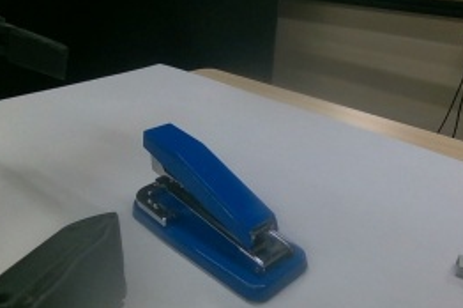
how wide would u say the blue stapler is
Give it in centimetres.
5.9
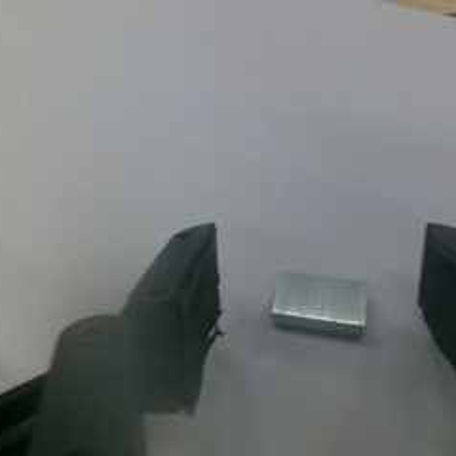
how wide would u say the small staple block at <320, 304> is
Give it in centimetres.
1.4
